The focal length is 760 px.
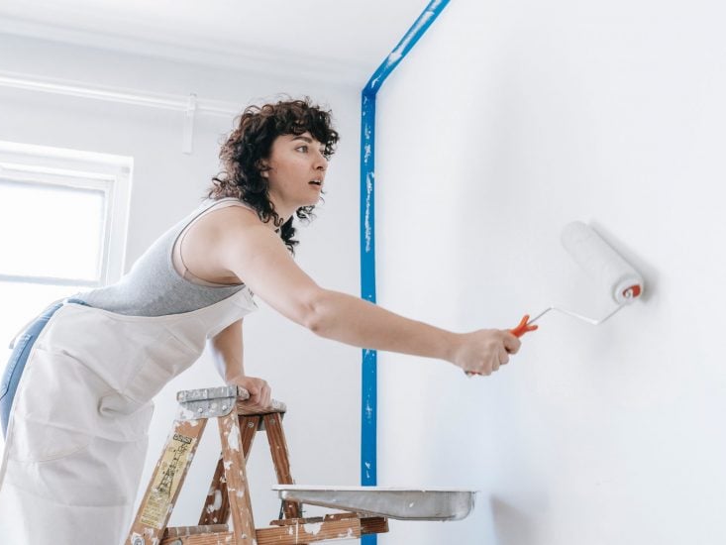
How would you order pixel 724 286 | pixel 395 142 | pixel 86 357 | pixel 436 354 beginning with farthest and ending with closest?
pixel 395 142
pixel 86 357
pixel 436 354
pixel 724 286

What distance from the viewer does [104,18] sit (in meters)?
2.11

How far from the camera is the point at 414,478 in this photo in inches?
71.7

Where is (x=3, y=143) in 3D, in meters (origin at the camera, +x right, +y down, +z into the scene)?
(-0.97, -0.35, 2.10)

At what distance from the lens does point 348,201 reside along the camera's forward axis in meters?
2.32

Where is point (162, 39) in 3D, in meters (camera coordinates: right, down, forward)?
(-0.57, -0.67, 2.20)

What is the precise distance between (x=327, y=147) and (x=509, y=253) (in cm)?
50

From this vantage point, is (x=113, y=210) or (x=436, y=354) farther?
(x=113, y=210)

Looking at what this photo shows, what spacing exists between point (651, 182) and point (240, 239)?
2.11ft

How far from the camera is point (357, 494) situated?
123 cm

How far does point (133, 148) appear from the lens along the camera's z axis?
7.14 feet

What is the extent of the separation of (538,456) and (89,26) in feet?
5.52

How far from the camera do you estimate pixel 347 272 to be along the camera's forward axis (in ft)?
7.42

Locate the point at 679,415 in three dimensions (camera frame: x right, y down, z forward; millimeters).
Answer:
(418, 189, 990)

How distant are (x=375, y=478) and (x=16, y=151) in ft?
4.42

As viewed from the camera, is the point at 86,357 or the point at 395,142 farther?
the point at 395,142

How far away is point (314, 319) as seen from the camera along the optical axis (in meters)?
1.15

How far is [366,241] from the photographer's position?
2284mm

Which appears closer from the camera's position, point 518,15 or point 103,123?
point 518,15

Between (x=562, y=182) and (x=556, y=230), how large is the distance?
0.27 feet

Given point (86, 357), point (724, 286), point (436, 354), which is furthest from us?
point (86, 357)

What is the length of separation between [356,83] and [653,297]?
1524 mm

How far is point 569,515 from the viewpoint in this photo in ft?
3.94
